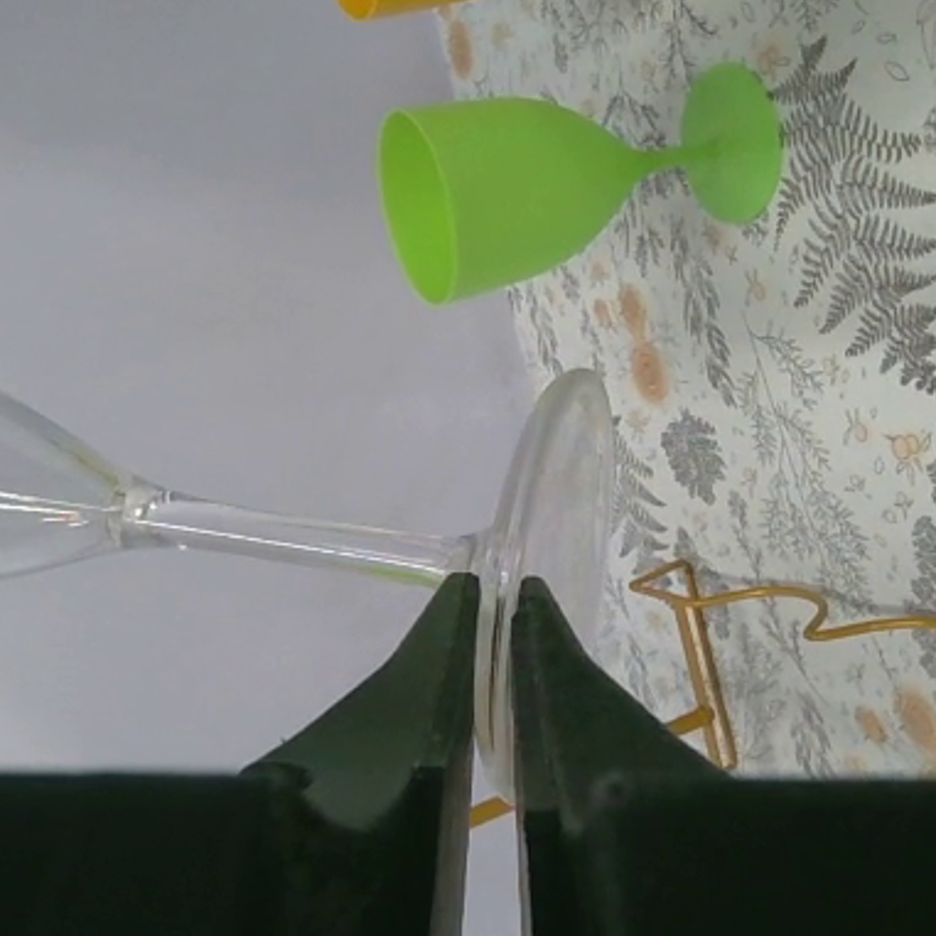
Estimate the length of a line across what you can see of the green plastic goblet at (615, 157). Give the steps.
Actual span ~ 18.5 cm
Edges: (385, 215), (776, 118)
Apparent span = sqrt((776 - 385)**2 + (215 - 118)**2) = 403 px
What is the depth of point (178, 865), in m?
0.032
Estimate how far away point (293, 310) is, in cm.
70.6
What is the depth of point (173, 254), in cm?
67.2
